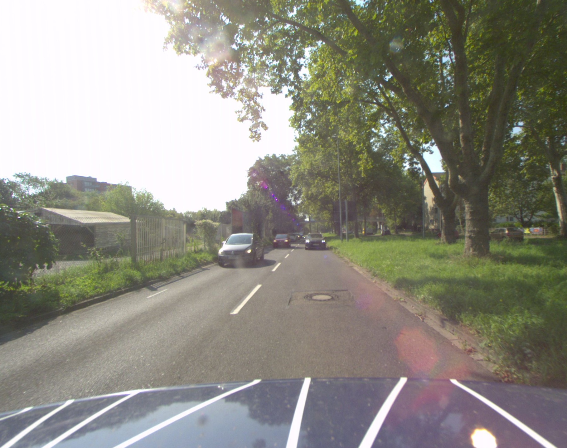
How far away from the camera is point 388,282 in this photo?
8263 mm

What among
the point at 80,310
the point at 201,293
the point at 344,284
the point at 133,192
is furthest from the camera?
the point at 133,192

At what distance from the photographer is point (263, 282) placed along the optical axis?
9.58 meters

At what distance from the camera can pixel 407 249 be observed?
1856 centimetres

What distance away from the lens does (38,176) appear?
283 ft

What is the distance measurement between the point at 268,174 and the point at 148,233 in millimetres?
36244

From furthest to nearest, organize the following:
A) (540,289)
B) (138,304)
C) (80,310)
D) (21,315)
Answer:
(138,304) → (80,310) → (21,315) → (540,289)

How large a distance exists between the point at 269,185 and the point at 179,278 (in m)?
39.5

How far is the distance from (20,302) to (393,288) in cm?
868

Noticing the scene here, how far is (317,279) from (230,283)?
9.78 ft

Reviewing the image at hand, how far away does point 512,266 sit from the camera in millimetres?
8142

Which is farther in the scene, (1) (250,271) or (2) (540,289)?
(1) (250,271)

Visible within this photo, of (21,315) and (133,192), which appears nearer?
(21,315)

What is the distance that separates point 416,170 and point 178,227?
1769cm

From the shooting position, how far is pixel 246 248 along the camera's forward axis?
542 inches

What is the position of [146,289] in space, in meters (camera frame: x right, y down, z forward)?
(-4.16, 2.01, 9.09)

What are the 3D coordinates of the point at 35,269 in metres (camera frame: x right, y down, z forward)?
(-5.51, 1.03, 6.86)

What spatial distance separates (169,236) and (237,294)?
6886 mm

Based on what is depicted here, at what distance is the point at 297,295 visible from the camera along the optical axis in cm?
760

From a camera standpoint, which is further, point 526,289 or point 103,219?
point 103,219

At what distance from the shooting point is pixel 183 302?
23.8ft

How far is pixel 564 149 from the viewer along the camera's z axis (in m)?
25.3

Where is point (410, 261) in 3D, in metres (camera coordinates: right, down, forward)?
(5.20, 1.53, 11.03)
